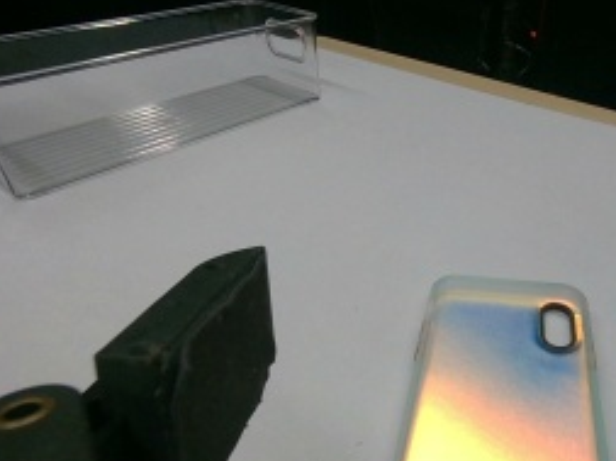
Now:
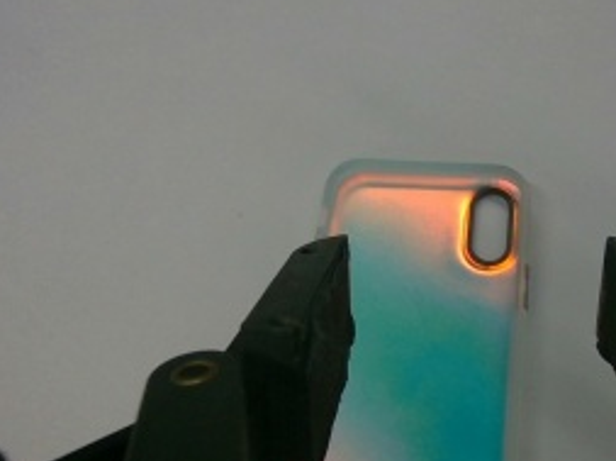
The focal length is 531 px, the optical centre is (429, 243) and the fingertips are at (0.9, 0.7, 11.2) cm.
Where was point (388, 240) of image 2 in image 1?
[475, 331]
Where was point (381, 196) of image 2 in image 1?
[469, 302]
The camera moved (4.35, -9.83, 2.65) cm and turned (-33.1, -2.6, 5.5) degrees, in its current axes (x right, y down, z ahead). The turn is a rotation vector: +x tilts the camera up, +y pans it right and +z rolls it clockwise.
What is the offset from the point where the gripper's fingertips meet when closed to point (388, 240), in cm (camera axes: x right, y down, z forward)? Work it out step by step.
In image 1: (475, 331)
Lens distortion: small
With the camera's turn undone = (475, 331) rotated by (33.1, 2.6, -5.5) degrees = (498, 3)
Disparity in y = 3 - 240 = -237 px
Pixels from centre = 3 - 243 = -240 px
Depth = (focal length × move down - pixels from centre × move ahead) / disparity = (531 × (-9.83) - (-240) × 2.65) / (-237) = (-5219.73 - (-636)) / (-237) = -4583.73 / (-237) = 19.3 cm
Right of the camera = (x - centre x) × depth / focal length = (388 - 429) × 19.3 / 531 = -1.5 cm
Down from the camera = (y - centre y) × depth / focal length = (240 - 243) × 19.3 / 531 = -0.1 cm
From the fingertips = (right, down, depth) - fingertips = (-1.5, -0.1, 19.3) - (0.9, 0.7, 11.2) = (-2.4, -0.8, 8.1) cm
Would closing now pinch that exact spot? no
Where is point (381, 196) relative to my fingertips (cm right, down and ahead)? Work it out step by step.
In image 1: (469, 302)
Lens distortion: small
With the camera's turn undone = (469, 302) rotated by (33.1, 2.6, -5.5) degrees = (490, -31)
Disparity in y = -31 - 196 = -227 px
Pixels from centre = -31 - 243 = -274 px
Depth = (focal length × move down - pixels from centre × move ahead) / disparity = (531 × (-9.83) - (-274) × 2.65) / (-227) = (-5219.73 - (-726.1)) / (-227) = -4493.63 / (-227) = 19.8 cm
Right of the camera = (x - centre x) × depth / focal length = (381 - 429) × 19.8 / 531 = -1.8 cm
Down from the camera = (y - centre y) × depth / focal length = (196 - 243) × 19.8 / 531 = -1.8 cm
From the fingertips = (right, down, depth) - fingertips = (-1.8, -1.8, 19.8) - (0.9, 0.7, 11.2) = (-2.7, -2.5, 8.6) cm
Would closing now pinch that exact spot? no
